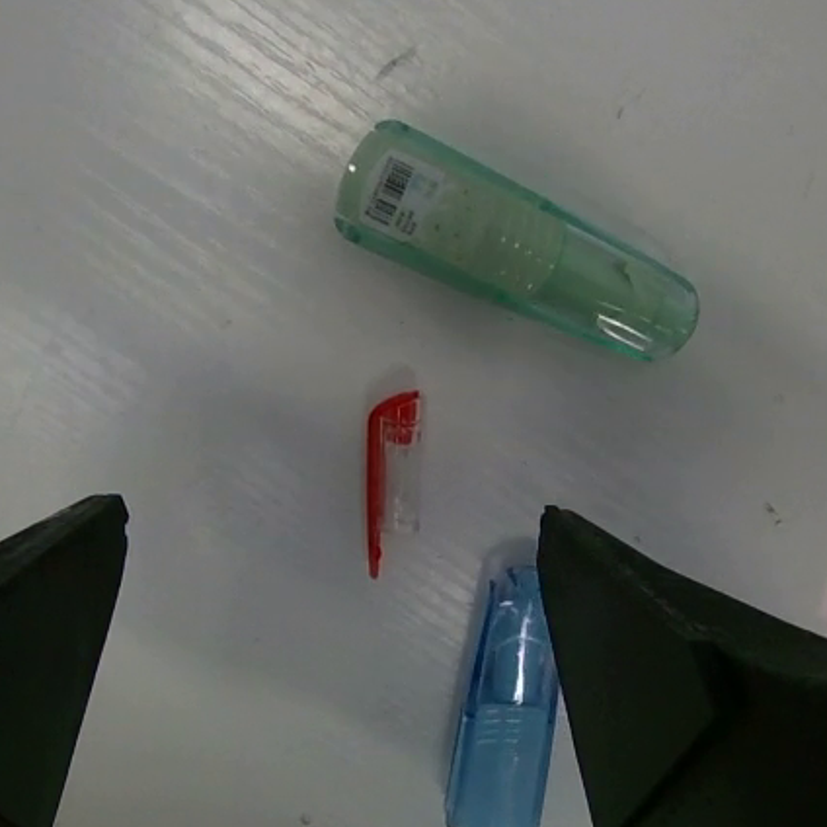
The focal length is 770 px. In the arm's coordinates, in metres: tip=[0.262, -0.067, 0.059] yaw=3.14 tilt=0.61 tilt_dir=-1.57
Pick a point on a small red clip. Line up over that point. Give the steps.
Small red clip: pixel (394, 474)
Going straight down, the gripper lands at: (334, 453)
Offset right in the picture ≈ 0.015 m
Offset up in the picture ≈ -0.005 m
Picture right, in the arm's axes = (cos(yaw), sin(yaw)) = (cos(3.14), sin(3.14)) = (-1.000, 0.002)
Picture up, in the arm's axes = (-sin(yaw), cos(yaw)) = (-0.002, -1.000)
Move = offset right × picture right + offset up × picture up = 0.015 × (-1.000, 0.002) + (-0.005) × (-0.002, -1.000) = (-0.015, 0.005) m
Goal = tip + move = (0.262, -0.067) + (-0.015, 0.005) = (0.247, -0.062) m
Length of the move = √((-0.015)² + 0.005²) = 0.016 m
Lined up before the move (within 0.02 m)? 0.016 < 0.02, so yes
